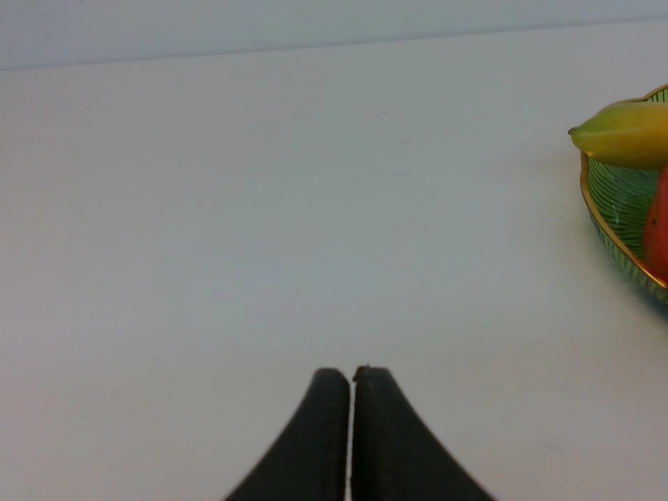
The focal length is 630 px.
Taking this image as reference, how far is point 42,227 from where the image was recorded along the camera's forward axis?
38.9 centimetres

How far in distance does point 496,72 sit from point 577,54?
7.8 centimetres

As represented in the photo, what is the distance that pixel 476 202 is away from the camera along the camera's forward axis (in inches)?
15.19

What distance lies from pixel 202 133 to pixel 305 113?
0.260 feet

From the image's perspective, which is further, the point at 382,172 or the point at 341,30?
the point at 341,30

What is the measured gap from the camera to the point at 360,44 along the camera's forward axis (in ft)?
1.899

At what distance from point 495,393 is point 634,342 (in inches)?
2.95

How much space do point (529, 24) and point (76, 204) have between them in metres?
0.425

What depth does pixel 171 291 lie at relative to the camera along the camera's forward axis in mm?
339

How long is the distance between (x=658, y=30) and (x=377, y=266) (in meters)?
0.402

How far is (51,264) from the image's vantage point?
1.184ft

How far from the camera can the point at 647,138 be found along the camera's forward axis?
32.6cm

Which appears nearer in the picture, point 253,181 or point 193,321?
point 193,321

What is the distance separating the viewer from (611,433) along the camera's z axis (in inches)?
10.25

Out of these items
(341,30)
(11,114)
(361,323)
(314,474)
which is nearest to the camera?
(314,474)

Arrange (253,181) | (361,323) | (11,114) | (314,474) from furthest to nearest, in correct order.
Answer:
1. (11,114)
2. (253,181)
3. (361,323)
4. (314,474)

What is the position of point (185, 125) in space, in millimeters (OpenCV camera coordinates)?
(-112, -95, 478)

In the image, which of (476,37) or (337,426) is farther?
(476,37)

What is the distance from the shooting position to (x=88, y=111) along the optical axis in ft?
1.645

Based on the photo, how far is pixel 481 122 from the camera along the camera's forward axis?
0.460m

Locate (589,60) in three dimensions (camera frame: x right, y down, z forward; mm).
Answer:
(214, -158, 528)

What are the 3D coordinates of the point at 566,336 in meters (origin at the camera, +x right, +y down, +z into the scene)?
(0.112, 0.041, 0.302)

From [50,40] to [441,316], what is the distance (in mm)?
445
